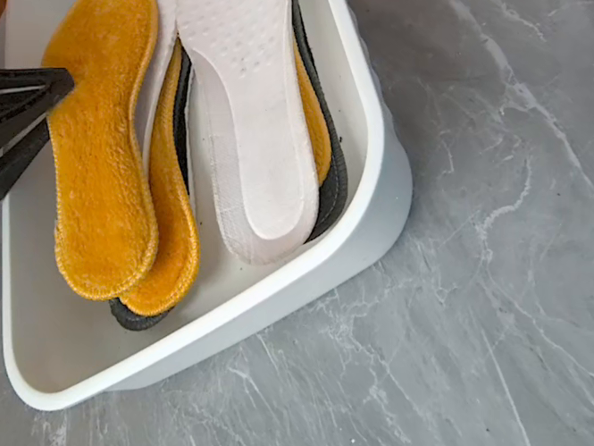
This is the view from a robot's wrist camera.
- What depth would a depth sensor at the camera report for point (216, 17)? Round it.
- 15 inches.
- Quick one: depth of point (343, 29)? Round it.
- 11 inches.
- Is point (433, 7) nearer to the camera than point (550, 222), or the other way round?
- Point (550, 222).
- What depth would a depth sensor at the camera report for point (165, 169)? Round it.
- 15 inches.
